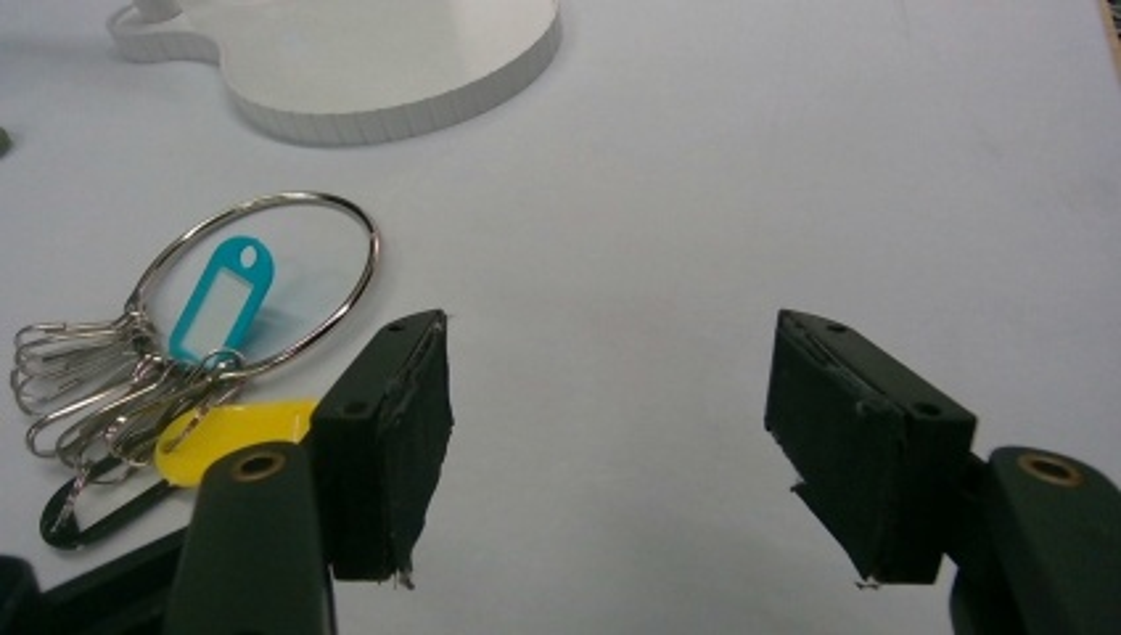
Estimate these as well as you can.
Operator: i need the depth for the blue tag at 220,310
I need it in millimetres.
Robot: Maybe 178 millimetres.
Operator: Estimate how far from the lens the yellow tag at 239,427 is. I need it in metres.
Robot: Roughly 0.159 metres.
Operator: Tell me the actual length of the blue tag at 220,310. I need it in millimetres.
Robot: 43 millimetres end to end.
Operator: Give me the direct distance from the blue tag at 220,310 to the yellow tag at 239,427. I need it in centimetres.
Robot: approx 4.1 centimetres
